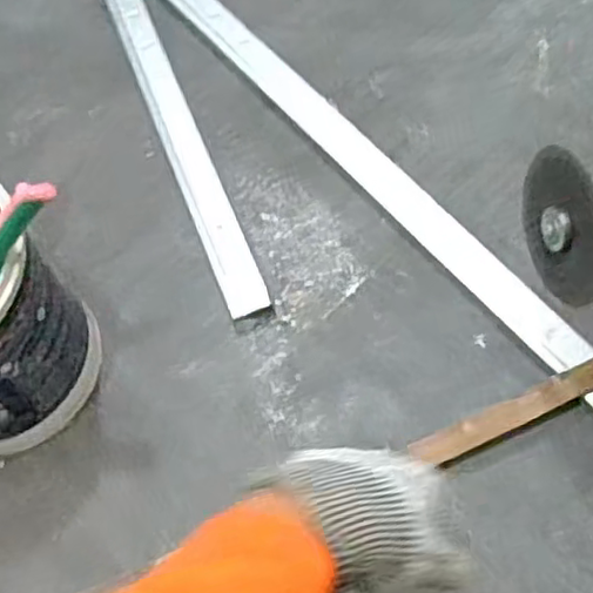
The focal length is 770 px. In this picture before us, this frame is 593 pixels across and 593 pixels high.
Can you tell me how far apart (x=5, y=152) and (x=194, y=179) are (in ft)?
0.705

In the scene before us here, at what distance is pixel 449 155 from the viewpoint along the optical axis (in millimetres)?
785

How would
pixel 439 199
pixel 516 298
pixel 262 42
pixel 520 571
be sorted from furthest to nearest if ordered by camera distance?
pixel 262 42 → pixel 439 199 → pixel 516 298 → pixel 520 571

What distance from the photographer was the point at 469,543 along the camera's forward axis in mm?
604

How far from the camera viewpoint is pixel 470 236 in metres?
0.719

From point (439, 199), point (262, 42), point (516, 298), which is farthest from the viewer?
point (262, 42)

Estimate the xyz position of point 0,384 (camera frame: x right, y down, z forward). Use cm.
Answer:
(-22.4, 6.7, 58.2)

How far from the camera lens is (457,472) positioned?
62.0 cm

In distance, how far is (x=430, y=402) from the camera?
2.205ft

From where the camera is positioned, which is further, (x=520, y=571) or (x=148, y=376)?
(x=148, y=376)

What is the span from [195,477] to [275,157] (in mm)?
333

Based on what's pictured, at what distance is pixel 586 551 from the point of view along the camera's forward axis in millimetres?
602

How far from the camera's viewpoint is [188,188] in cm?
76.8

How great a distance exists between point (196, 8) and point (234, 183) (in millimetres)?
220

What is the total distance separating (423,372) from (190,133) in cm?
34.1

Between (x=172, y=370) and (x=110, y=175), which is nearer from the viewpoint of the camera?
(x=172, y=370)

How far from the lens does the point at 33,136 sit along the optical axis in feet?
2.729

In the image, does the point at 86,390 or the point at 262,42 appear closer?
the point at 86,390

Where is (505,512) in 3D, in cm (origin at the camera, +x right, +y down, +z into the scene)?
(17.0, 17.6, 61.3)

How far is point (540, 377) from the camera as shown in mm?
657

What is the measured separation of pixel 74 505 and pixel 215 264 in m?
0.250

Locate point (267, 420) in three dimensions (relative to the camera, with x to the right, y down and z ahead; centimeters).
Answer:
(-2.6, 11.0, 67.3)

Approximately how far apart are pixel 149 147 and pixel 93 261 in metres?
0.138
